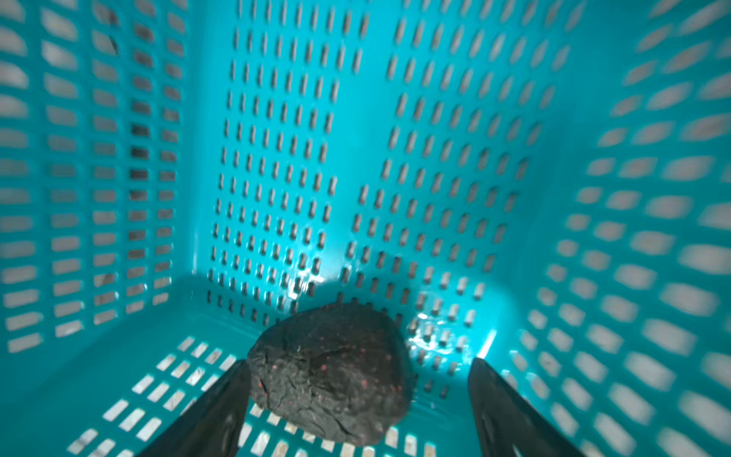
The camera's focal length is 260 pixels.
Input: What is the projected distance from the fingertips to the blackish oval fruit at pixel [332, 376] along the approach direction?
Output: 8mm
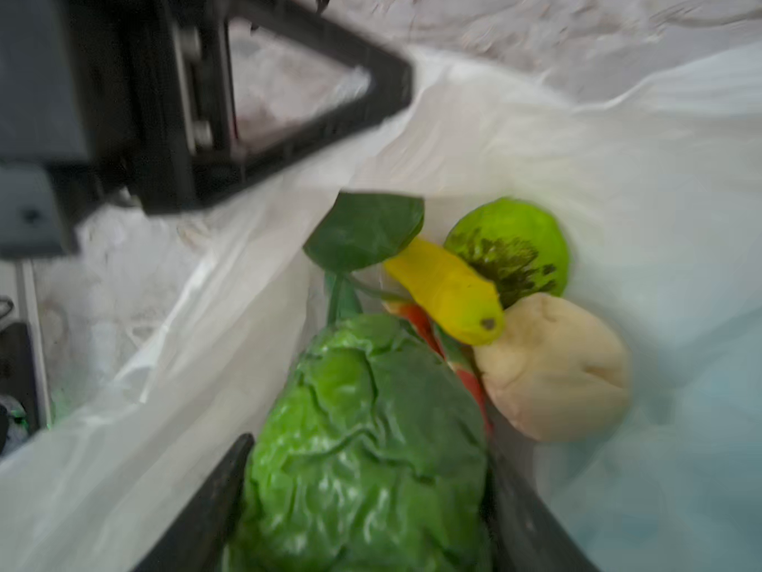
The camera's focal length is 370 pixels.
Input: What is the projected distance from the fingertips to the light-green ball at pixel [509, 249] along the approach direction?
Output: 130mm
